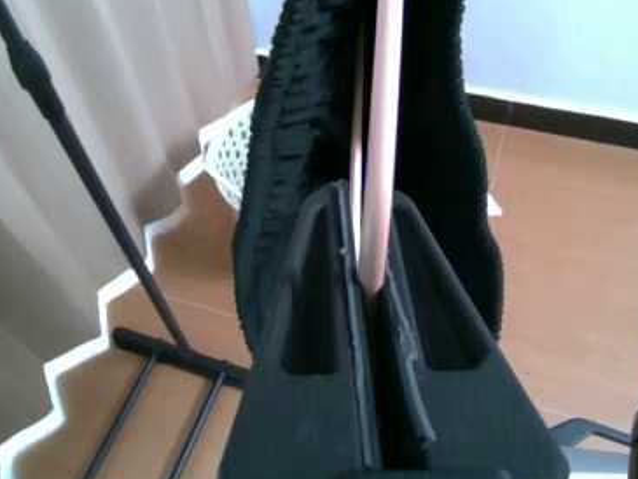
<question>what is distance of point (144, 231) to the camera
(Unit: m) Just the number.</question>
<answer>1.308</answer>
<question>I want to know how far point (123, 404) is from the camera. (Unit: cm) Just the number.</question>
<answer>129.4</answer>
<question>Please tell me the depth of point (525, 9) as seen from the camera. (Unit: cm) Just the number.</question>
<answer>140.5</answer>
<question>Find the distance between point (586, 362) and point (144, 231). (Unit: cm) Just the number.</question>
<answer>101.4</answer>
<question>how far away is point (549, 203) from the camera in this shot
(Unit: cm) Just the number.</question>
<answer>147.9</answer>
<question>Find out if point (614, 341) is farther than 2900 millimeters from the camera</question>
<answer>No.</answer>
